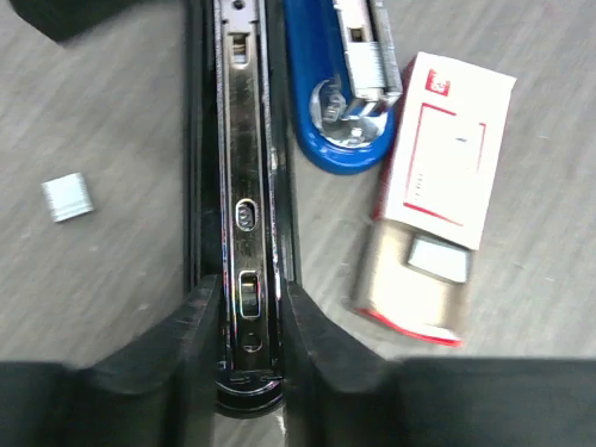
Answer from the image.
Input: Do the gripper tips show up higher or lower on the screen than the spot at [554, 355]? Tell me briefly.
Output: The gripper tips are higher in the image.
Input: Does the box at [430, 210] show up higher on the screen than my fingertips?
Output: Yes.
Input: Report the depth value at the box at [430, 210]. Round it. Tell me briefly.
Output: 6 inches.
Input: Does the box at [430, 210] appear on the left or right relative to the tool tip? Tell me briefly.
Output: Right for the box at [430, 210].
